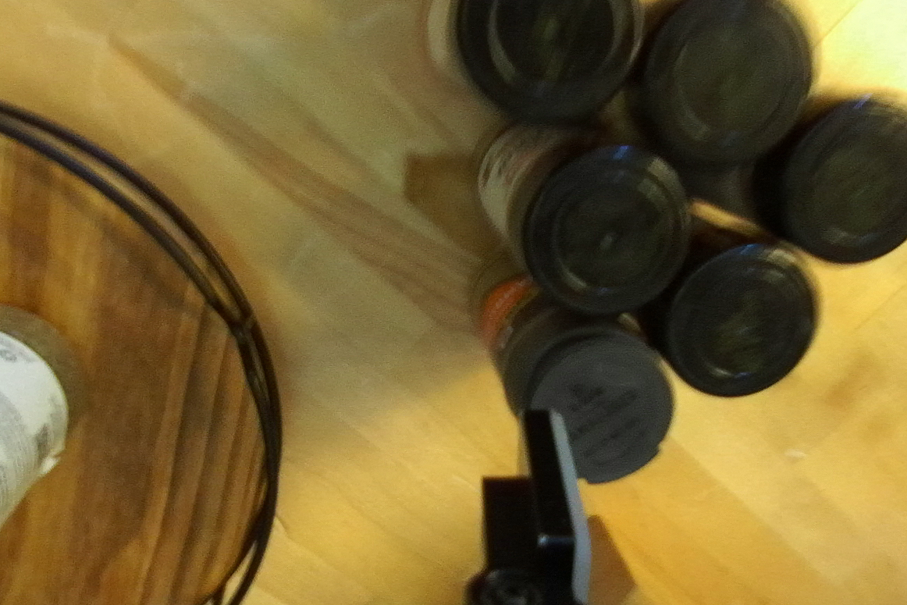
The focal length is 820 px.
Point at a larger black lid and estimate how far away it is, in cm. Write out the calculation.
Position in the image: (547, 3)
Edge pixels: (456, 37), (641, 37)
Apparent span = 641 − 456 = 185 px
Actual span ≈ 4.3 cm
Distance from the camera = focal length × actual span / apparent span = 820 × 4.3 / 185 = 19.1 cm
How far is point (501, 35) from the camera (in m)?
0.19
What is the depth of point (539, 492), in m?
0.12
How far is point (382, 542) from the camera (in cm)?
35.7
